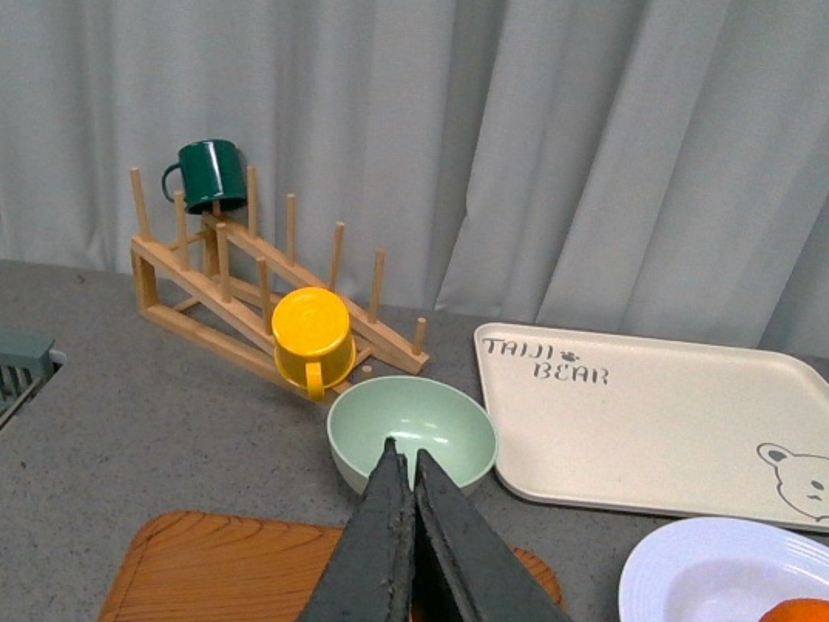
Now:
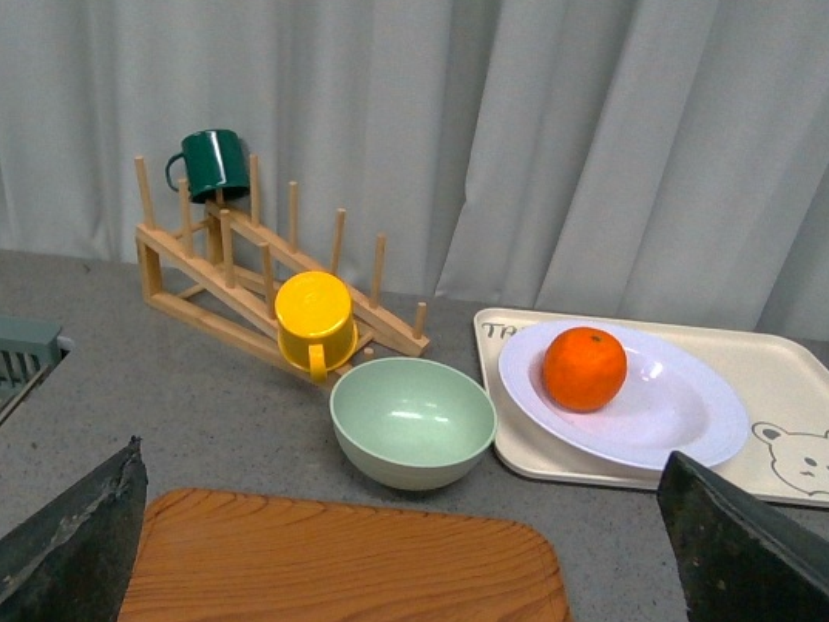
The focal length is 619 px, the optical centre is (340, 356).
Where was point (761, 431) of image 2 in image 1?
[767, 452]
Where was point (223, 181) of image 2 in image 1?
[220, 192]
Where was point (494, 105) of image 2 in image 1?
[496, 118]
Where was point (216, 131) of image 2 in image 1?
[214, 142]
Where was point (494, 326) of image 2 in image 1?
[495, 341]
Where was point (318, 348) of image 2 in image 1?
[316, 366]
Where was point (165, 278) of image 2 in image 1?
[161, 290]
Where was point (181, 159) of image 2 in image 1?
[177, 170]
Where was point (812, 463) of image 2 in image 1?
[819, 487]
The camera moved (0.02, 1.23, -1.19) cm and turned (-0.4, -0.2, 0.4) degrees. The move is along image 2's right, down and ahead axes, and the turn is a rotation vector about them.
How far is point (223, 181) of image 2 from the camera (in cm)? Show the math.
In image 1: (220, 192)
Lens distortion: small
Without the rotation = (220, 192) rotated by (0.4, 0.2, -0.4) degrees = (221, 188)
Parallax in y = 188 - 181 = 7 px, too small to triangulate
Depth by eye ≈ 67.2 cm
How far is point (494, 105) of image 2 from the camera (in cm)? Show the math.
In image 1: (496, 118)
Lens distortion: small
Without the rotation = (496, 118) rotated by (0.4, 0.2, -0.4) degrees = (497, 112)
Parallax in y = 112 - 105 = 7 px, too small to triangulate
Depth by eye ≈ 63.2 cm
